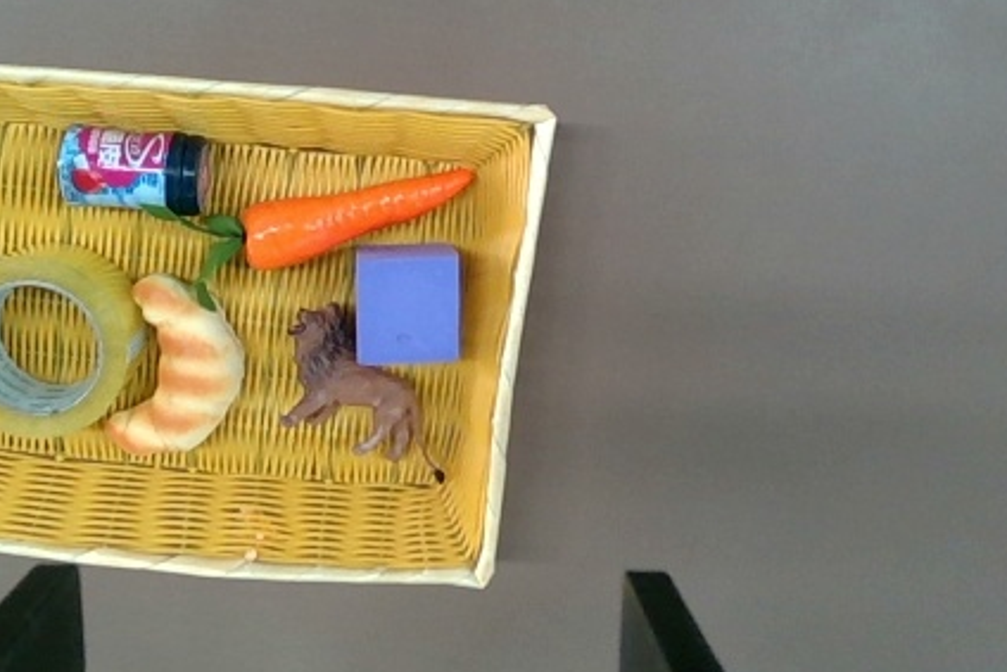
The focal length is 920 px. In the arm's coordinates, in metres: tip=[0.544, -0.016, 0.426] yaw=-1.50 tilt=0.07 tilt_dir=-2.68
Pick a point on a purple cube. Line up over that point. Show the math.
Purple cube: pixel (407, 283)
Spot straight below the gripper: (379, 234)
Gap right in the picture: about 0.017 m
Gap up in the picture: about -0.021 m
Picture right, in the arm's axes = (cos(yaw), sin(yaw)) = (cos(-1.50), sin(-1.50)) = (0.071, -0.997)
Picture up, in the arm's axes = (-sin(yaw), cos(yaw)) = (0.997, 0.071)
Move = gap right * picture right + gap up * picture up = 0.017 * (0.071, -0.997) + (-0.021) * (0.997, 0.071) = (-0.020, -0.018) m
Target = tip + move = (0.544, -0.016) + (-0.020, -0.018) = (0.524, -0.034) m
Distance to move = sqrt((-0.020)^2 + (-0.018)^2) = 0.027 m
Lined up already (within 0.02 m)? 0.027 >= 0.02, so no
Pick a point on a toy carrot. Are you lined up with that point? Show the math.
Toy carrot: pixel (281, 231)
Spot straight below the gripper: (379, 234)
Gap right in the picture: about -0.058 m
Gap up in the picture: about 0.007 m
Picture right, in the arm's axes = (cos(yaw), sin(yaw)) = (cos(-1.50), sin(-1.50)) = (0.071, -0.997)
Picture up, in the arm's axes = (-sin(yaw), cos(yaw)) = (0.997, 0.071)
Move = gap right * picture right + gap up * picture up = -0.058 * (0.071, -0.997) + 0.007 * (0.997, 0.071) = (0.003, 0.058) m
Target = tip + move = (0.544, -0.016) + (0.003, 0.058) = (0.547, 0.042) m
Distance to move = sqrt(0.003^2 + 0.058^2) = 0.058 m
Lined up (within 0.02 m)? 0.058 >= 0.02, so no
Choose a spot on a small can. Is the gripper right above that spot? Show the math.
Small can: pixel (108, 165)
Spot straight below the gripper: (379, 234)
Gap right in the picture: about -0.152 m
Gap up in the picture: about 0.049 m
Picture right, in the arm's axes = (cos(yaw), sin(yaw)) = (cos(-1.50), sin(-1.50)) = (0.071, -0.997)
Picture up, in the arm's axes = (-sin(yaw), cos(yaw)) = (0.997, 0.071)
Move = gap right * picture right + gap up * picture up = -0.152 * (0.071, -0.997) + 0.049 * (0.997, 0.071) = (0.038, 0.155) m
Target = tip + move = (0.544, -0.016) + (0.038, 0.155) = (0.582, 0.139) m
Distance to move = sqrt(0.038^2 + 0.155^2) = 0.160 m
Lined up (within 0.02 m)? 0.160 >= 0.02, so no
